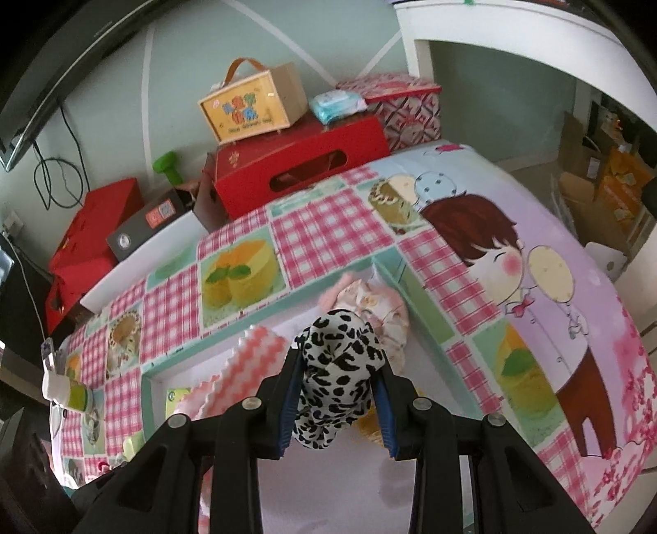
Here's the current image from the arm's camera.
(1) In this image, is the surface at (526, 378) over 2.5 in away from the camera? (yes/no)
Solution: Yes.
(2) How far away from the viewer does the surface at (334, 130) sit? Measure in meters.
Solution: ~0.394 m.
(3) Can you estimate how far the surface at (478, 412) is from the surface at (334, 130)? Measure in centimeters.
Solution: ~46.2 cm.
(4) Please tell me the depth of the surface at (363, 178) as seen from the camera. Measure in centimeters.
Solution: ~33.9 cm.
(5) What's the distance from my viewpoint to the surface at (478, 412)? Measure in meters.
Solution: ~0.136 m.
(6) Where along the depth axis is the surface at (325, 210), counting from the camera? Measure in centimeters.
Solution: ~31.9 cm.
